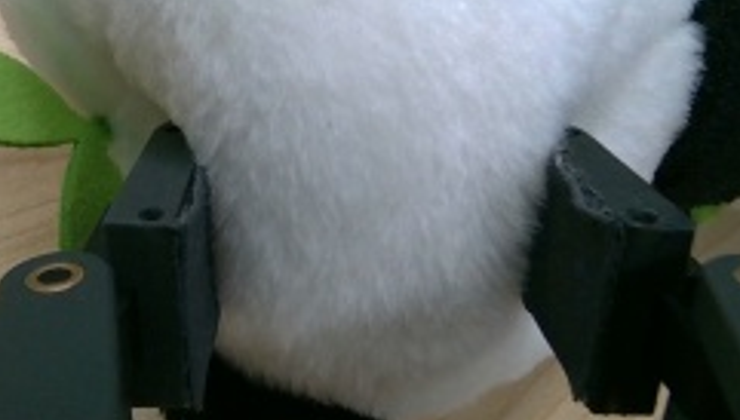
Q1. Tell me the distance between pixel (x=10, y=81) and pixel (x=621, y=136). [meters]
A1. 0.102 m.

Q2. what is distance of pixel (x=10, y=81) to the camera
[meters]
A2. 0.110 m.

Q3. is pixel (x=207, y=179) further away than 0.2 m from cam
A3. No.

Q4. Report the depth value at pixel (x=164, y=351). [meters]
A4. 0.073 m.

